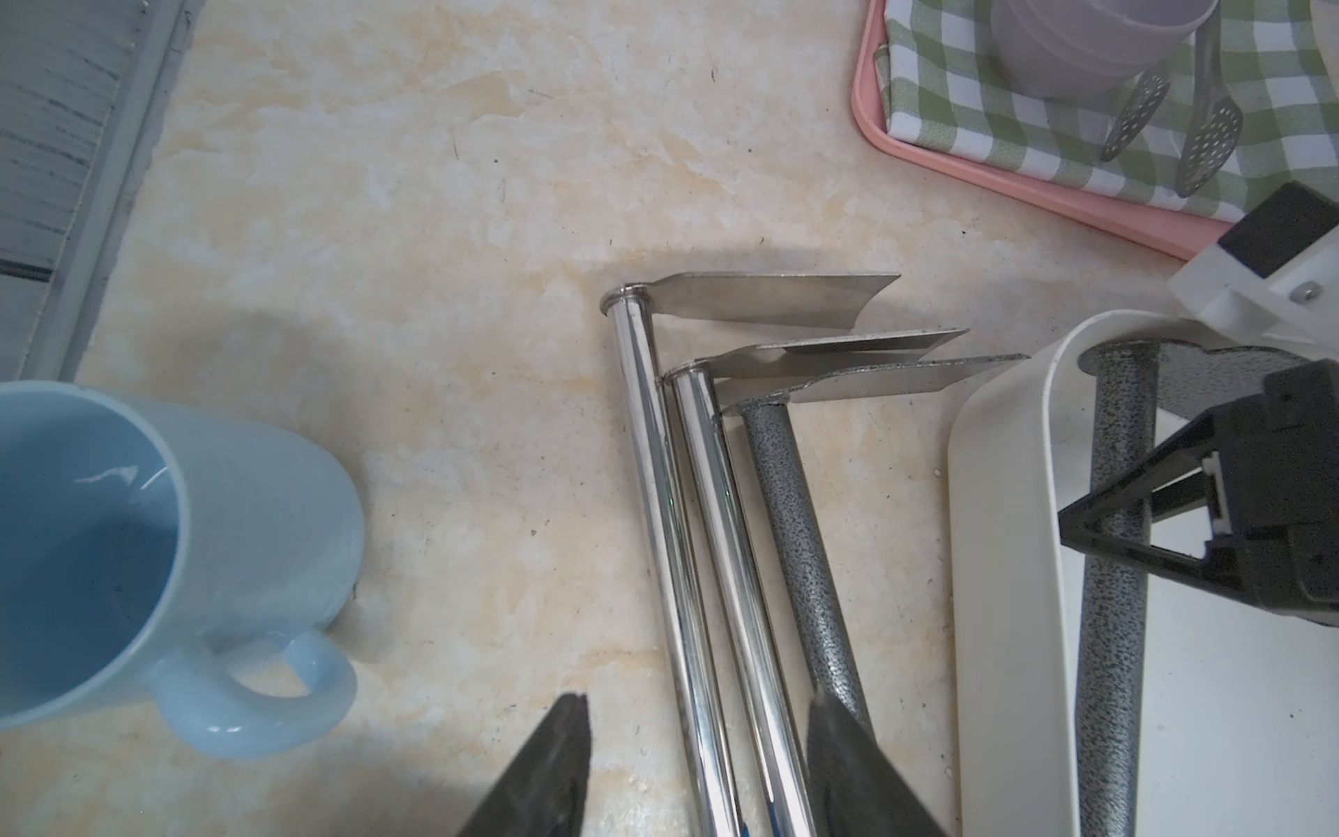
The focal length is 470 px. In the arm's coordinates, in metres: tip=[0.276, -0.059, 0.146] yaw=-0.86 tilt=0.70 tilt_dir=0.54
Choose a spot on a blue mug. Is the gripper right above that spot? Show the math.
Blue mug: pixel (183, 521)
Spot straight below the gripper: (638, 608)
Gap right in the picture ~ -0.136 m
Gap up in the picture ~ 0.034 m
Picture right, in the arm's axes = (cos(yaw), sin(yaw)) = (cos(-0.86), sin(-0.86)) = (0.652, -0.758)
Picture up, in the arm's axes = (-sin(yaw), cos(yaw)) = (0.758, 0.652)
Move = gap right * picture right + gap up * picture up = -0.136 * (0.652, -0.758) + 0.034 * (0.758, 0.652) = (-0.063, 0.125) m
Goal = tip + move = (0.276, -0.059) + (-0.063, 0.125) = (0.213, 0.066) m
Distance to move = sqrt((-0.063)**2 + 0.125**2) = 0.140 m
Lined up (within 0.02 m)? 0.140 >= 0.02, so no
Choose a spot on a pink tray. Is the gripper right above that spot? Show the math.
Pink tray: pixel (1178, 234)
Spot straight below the gripper: (638, 608)
Gap right in the picture ~ 0.344 m
Gap up in the picture ~ 0.212 m
Picture right, in the arm's axes = (cos(yaw), sin(yaw)) = (cos(-0.86), sin(-0.86)) = (0.652, -0.758)
Picture up, in the arm's axes = (-sin(yaw), cos(yaw)) = (0.758, 0.652)
Move = gap right * picture right + gap up * picture up = 0.344 * (0.652, -0.758) + 0.212 * (0.758, 0.652) = (0.385, -0.123) m
Goal = tip + move = (0.276, -0.059) + (0.385, -0.123) = (0.661, -0.182) m
Distance to move = sqrt(0.385**2 + (-0.123)**2) = 0.404 m
Lined up (within 0.02 m)? 0.404 >= 0.02, so no
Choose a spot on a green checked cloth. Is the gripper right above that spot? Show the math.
Green checked cloth: pixel (955, 109)
Spot straight below the gripper: (638, 608)
Gap right in the picture ~ 0.187 m
Gap up in the picture ~ 0.272 m
Picture right, in the arm's axes = (cos(yaw), sin(yaw)) = (cos(-0.86), sin(-0.86)) = (0.652, -0.758)
Picture up, in the arm's axes = (-sin(yaw), cos(yaw)) = (0.758, 0.652)
Move = gap right * picture right + gap up * picture up = 0.187 * (0.652, -0.758) + 0.272 * (0.758, 0.652) = (0.328, 0.036) m
Goal = tip + move = (0.276, -0.059) + (0.328, 0.036) = (0.604, -0.023) m
Distance to move = sqrt(0.328**2 + 0.036**2) = 0.330 m
Lined up (within 0.02 m)? 0.330 >= 0.02, so no
